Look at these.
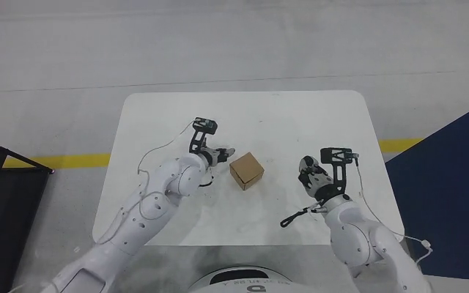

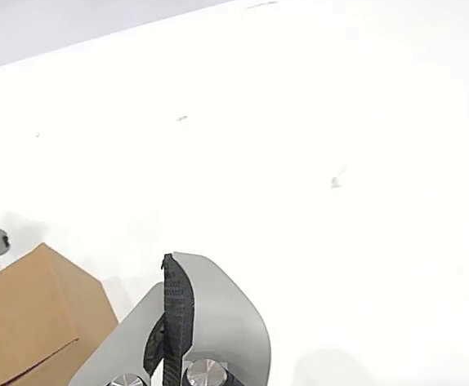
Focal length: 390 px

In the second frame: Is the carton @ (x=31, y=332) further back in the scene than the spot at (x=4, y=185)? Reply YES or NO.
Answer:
NO.
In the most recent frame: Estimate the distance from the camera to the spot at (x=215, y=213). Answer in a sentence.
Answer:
I'd say 0.332 m.
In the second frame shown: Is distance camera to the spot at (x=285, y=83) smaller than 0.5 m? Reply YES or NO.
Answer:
YES.
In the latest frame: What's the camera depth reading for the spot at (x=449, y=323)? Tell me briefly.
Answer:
Roughly 0.247 m.
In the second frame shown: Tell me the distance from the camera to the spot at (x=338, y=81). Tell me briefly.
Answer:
Around 0.369 m.
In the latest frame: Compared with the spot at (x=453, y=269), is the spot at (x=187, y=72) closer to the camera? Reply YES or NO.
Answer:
NO.
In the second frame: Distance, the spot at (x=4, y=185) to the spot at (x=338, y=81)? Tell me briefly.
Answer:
roughly 0.356 m
